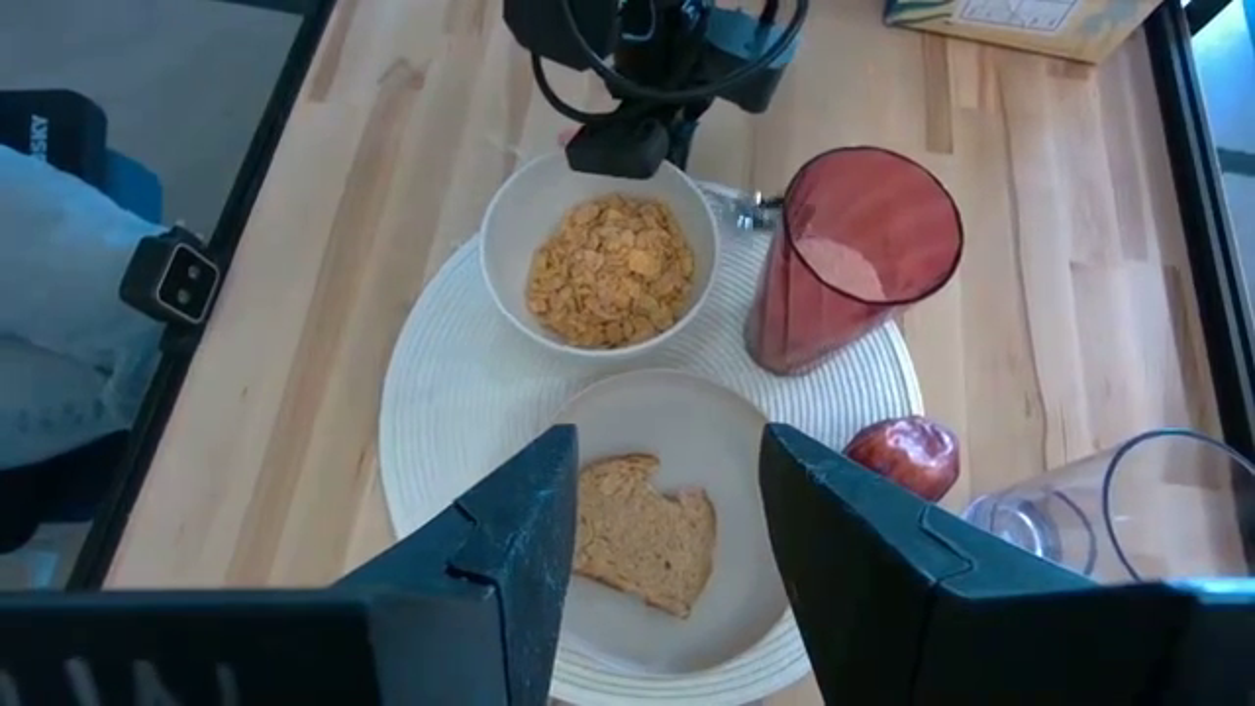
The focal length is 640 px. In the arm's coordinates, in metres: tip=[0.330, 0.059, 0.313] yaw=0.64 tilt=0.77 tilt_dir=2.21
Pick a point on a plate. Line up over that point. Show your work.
Plate: pixel (677, 455)
Where the gripper would land: (645, 585)
Offset right in the image ≈ 0.022 m
Offset up in the image ≈ 0.082 m
Image right, in the arm's axes = (cos(yaw), sin(yaw)) = (cos(0.64), sin(0.64)) = (0.802, 0.597)
Image up, in the arm's axes = (-sin(yaw), cos(yaw)) = (-0.597, 0.802)
Move = offset right × image right + offset up × image up = 0.022 × (0.802, 0.597) + 0.082 × (-0.597, 0.802) = (-0.031, 0.079) m
New position = tip + move = (0.330, 0.059) + (-0.031, 0.079) = (0.299, 0.138) m
Distance to move = √((-0.031)² + 0.079²) = 0.085 m
Lined up to begin with (within 0.02 m)? 0.085 ≥ 0.02, so no
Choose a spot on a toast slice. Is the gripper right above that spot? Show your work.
Toast slice: pixel (632, 528)
Where the gripper would land: (645, 585)
Offset right in the image ≈ -0.009 m
Offset up in the image ≈ 0.034 m
Image right, in the arm's axes = (cos(yaw), sin(yaw)) = (cos(0.64), sin(0.64)) = (0.802, 0.597)
Image up, in the arm's axes = (-sin(yaw), cos(yaw)) = (-0.597, 0.802)
Move = offset right × image right + offset up × image up = -0.009 × (0.802, 0.597) + 0.034 × (-0.597, 0.802) = (-0.028, 0.022) m
New position = tip + move = (0.330, 0.059) + (-0.028, 0.022) = (0.302, 0.081) m
Distance to move = √((-0.028)² + 0.022²) = 0.036 m
Lined up (within 0.02 m)? 0.036 ≥ 0.02, so no
